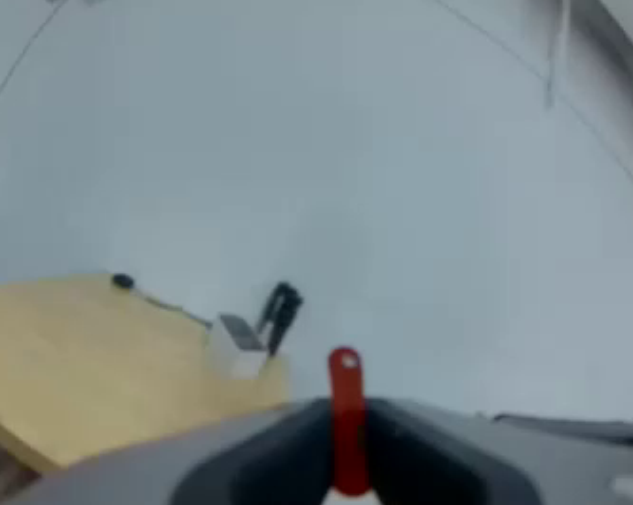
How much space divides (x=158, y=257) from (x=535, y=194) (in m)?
1.356

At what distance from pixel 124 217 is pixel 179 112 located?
1.139 ft

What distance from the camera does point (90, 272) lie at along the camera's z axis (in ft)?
2.450

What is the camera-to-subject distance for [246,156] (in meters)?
0.813

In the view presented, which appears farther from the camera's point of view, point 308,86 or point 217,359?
point 308,86

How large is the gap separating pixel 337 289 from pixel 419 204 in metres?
0.382

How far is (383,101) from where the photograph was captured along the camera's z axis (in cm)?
86.8

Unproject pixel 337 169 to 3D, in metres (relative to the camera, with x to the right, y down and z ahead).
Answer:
(0.061, -0.251, 0.849)

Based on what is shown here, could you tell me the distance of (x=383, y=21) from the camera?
871 mm

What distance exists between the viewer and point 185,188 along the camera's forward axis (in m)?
0.790

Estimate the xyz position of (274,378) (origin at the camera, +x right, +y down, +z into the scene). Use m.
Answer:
(-0.100, 0.291, 0.629)

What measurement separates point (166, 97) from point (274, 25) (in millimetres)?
426

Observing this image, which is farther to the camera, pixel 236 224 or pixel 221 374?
pixel 236 224

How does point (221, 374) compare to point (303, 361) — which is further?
point (303, 361)

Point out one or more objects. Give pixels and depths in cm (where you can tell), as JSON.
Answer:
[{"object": "box", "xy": [238, 336]}, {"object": "red handle", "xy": [345, 414], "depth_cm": 10.0}]

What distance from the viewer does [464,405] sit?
2.999 ft

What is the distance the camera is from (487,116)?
3.026 feet

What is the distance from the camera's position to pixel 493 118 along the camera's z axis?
92.5cm
